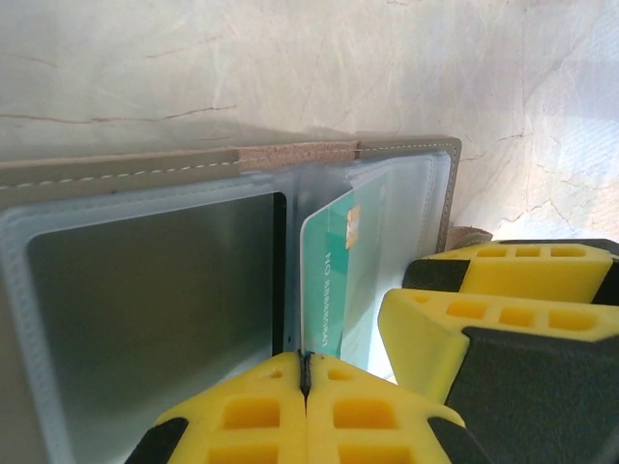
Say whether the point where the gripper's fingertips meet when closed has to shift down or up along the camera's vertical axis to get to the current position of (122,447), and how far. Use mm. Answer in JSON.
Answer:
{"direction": "down", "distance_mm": 18}

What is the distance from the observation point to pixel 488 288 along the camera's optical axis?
5.29 inches

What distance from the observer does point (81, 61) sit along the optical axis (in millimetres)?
66

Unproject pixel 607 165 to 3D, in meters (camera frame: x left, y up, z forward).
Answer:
(-0.253, 0.056, 0.313)

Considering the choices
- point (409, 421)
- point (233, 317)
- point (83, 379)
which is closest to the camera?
point (409, 421)

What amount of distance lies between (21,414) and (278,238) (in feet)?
0.22

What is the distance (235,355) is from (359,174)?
0.06 meters

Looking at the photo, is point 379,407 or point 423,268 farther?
point 423,268

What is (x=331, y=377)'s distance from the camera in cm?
7.9

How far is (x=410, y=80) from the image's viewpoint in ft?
0.40

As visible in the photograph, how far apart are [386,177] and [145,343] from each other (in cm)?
8.5

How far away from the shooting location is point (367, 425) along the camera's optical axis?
0.07m

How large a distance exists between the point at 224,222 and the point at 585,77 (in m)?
0.24

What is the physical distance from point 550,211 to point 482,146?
12.9 cm

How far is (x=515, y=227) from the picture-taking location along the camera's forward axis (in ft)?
0.73

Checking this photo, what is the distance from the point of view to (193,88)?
8.0cm

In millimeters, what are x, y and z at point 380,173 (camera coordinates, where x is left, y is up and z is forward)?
(-24, 19, 121)

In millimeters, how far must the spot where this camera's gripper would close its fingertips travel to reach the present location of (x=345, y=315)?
31

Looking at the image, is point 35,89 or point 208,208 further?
point 208,208

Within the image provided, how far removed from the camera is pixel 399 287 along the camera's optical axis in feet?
0.49

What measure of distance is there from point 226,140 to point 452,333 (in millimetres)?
70

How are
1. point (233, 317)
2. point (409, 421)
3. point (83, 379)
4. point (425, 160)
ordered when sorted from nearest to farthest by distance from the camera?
point (409, 421), point (83, 379), point (233, 317), point (425, 160)

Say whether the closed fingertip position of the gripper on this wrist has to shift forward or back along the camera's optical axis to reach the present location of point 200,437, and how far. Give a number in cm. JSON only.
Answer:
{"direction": "back", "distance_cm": 3.6}

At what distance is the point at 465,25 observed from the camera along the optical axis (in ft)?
0.43

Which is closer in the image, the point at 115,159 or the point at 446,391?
the point at 115,159

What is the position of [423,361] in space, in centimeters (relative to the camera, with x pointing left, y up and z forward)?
(-3.2, -3.4, 10.1)

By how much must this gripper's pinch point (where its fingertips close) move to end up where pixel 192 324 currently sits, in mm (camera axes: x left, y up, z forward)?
(29, 12, 3)
